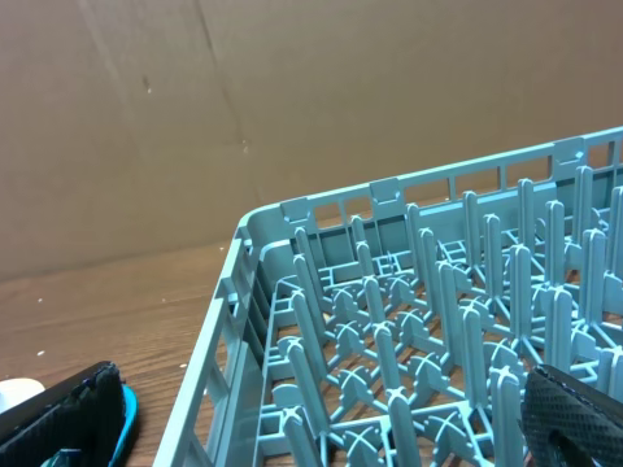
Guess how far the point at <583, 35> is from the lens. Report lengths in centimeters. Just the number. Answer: 50.1
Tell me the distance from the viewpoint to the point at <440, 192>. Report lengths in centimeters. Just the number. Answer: 60.7
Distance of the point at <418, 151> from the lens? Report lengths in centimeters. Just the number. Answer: 57.9
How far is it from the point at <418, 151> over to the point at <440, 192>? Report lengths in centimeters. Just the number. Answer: 7.3
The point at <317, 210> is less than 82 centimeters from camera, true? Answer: Yes
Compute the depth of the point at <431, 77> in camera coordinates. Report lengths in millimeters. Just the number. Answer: 534
